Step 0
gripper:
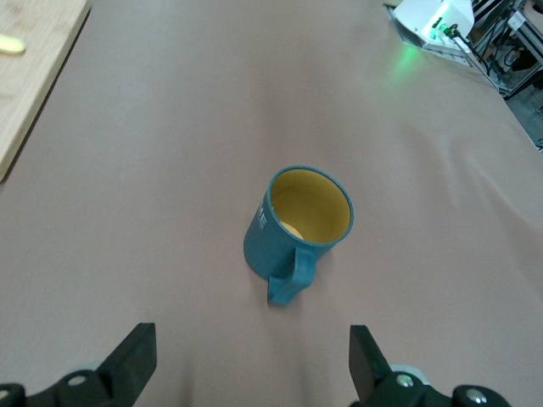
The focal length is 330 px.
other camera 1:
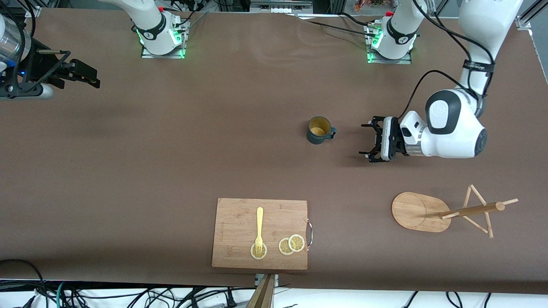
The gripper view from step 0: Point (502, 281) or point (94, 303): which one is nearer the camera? When point (502, 281) and point (94, 303) are compared by distance to the camera, the closer is point (94, 303).
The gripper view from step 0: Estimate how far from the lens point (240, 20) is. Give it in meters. The estimated depth of point (240, 20) from the camera is 0.586 m.
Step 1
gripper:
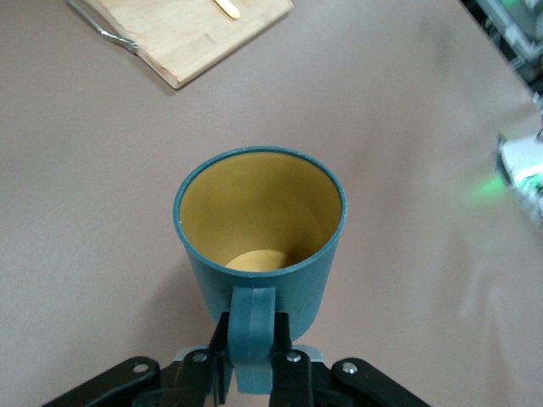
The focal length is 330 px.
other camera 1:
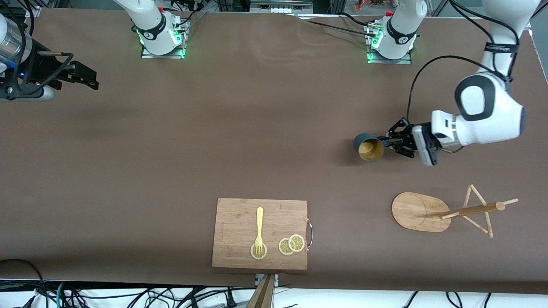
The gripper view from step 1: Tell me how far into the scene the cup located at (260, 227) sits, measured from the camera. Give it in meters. Seen from the camera, the cup located at (260, 227) lies at a depth of 0.212 m.
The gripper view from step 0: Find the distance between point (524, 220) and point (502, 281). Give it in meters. The distance separating point (524, 220) and point (502, 281) is roughly 0.159 m.
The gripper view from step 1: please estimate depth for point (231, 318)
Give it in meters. From the lens, point (231, 318) is about 0.125 m away.
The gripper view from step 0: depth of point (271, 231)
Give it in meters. Point (271, 231) is at a depth of 0.269 m.
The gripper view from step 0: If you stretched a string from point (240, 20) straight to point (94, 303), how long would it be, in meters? The distance of point (240, 20) from point (94, 303) is about 0.528 m.
